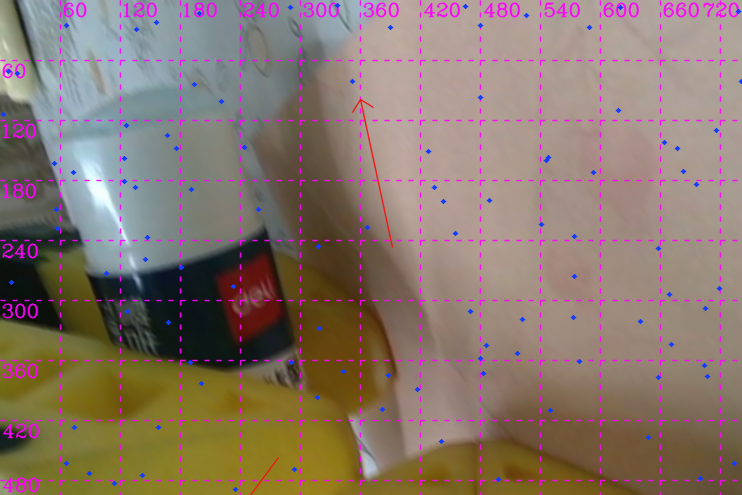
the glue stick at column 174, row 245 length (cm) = 3.8
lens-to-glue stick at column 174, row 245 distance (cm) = 8.4
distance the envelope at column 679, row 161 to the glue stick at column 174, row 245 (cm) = 6.4
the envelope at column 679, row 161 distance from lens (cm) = 5.4
